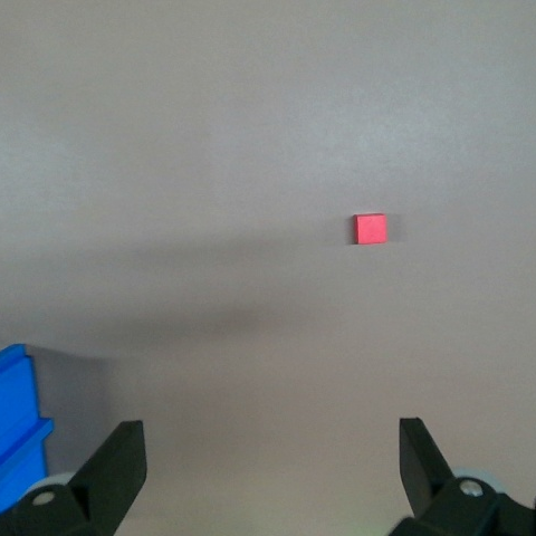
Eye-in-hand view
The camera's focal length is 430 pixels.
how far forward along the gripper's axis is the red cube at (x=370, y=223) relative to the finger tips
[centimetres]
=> 40.6 cm
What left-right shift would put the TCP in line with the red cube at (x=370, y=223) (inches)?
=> right 4.0 in
